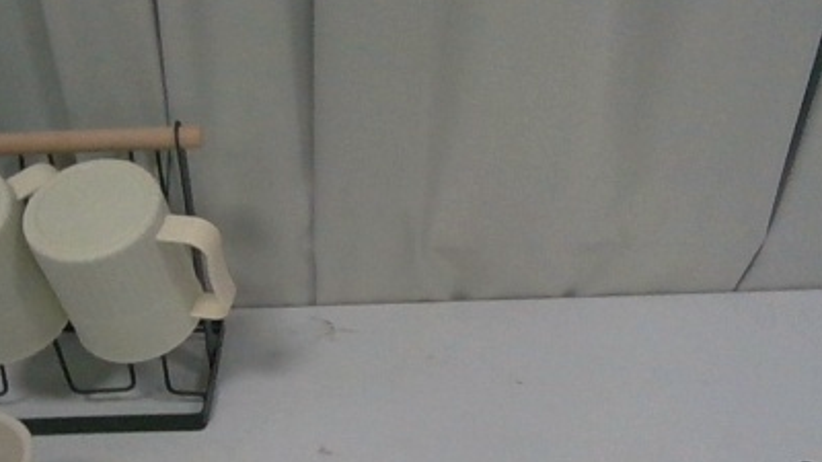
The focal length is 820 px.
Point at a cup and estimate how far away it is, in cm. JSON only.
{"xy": [105, 239], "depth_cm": 42.1}
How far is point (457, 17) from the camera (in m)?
0.505
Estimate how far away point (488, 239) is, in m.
0.609
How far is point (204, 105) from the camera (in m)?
0.534
